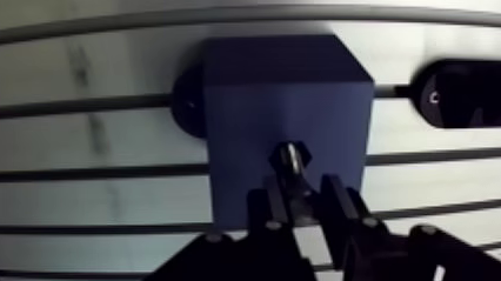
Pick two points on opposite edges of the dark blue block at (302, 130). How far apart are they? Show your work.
True span ≈ 7.2 cm
Edges: (207, 134), (366, 128)
Apparent span = √((366 - 207)² + (134 - 128)²) = 159 px
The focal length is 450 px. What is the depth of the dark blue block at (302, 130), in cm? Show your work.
Depth = focal length · true span / apparent span = 450 · 7.2 / 159 = 20.4 cm
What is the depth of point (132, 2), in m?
0.23
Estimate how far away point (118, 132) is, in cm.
27.7
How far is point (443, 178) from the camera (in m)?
0.30
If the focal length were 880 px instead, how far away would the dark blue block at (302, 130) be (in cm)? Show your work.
Depth = focal length · true span / apparent span = 880 · 7.2 / 159 = 39.8 cm
